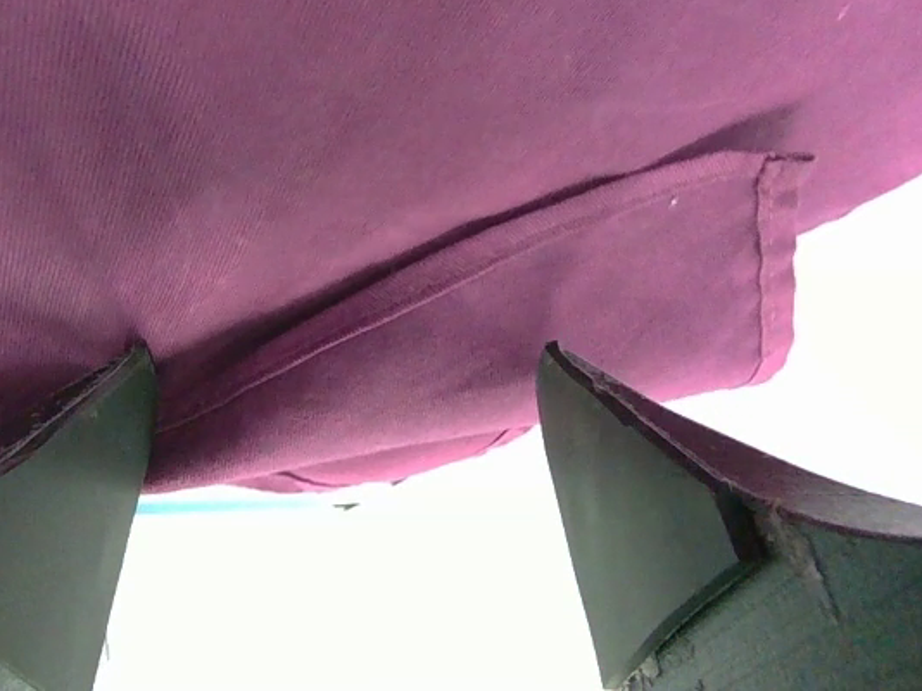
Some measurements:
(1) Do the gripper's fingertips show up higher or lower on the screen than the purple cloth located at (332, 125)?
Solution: lower
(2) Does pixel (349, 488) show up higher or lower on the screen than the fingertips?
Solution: lower
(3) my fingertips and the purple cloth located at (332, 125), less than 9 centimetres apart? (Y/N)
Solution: Y
